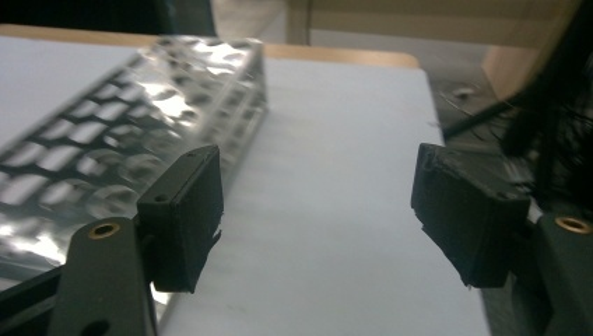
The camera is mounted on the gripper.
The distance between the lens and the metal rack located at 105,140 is 174 mm.
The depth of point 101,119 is 189 mm.
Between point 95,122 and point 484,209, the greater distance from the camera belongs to point 95,122.
